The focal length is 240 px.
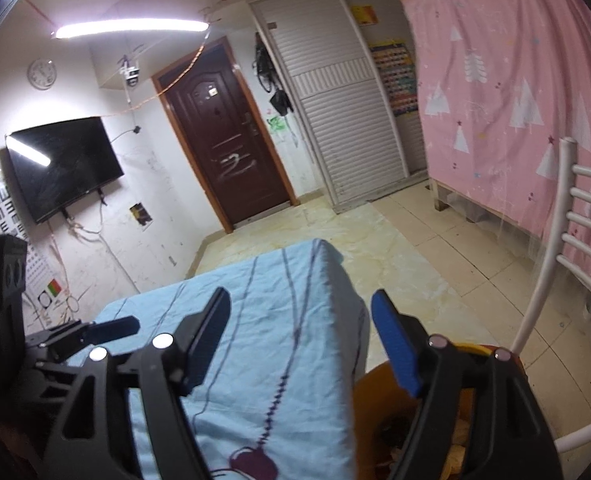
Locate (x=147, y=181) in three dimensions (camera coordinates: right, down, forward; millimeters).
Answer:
(-1393, -538, 1943)

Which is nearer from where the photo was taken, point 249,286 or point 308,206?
point 249,286

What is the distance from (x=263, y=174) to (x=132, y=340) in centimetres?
240.4

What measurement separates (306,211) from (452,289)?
167.0 cm

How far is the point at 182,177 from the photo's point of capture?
2427 millimetres

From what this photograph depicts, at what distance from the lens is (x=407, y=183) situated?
2.025 m

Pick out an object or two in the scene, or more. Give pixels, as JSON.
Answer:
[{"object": "white chair", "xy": [550, 261]}]

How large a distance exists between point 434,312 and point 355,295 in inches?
31.74

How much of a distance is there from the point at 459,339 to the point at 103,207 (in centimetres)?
215.9

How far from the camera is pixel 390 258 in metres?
1.391

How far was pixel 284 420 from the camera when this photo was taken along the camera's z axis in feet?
0.513

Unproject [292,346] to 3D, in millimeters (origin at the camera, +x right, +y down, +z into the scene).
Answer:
(-4, 105, 225)

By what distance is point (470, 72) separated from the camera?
0.744 meters

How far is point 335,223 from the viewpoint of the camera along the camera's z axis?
6.589 ft

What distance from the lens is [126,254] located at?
1.420 meters

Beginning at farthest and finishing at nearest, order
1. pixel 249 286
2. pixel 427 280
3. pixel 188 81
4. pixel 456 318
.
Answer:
pixel 188 81 → pixel 427 280 → pixel 456 318 → pixel 249 286

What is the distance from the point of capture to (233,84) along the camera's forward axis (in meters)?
2.091

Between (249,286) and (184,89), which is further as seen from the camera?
(184,89)
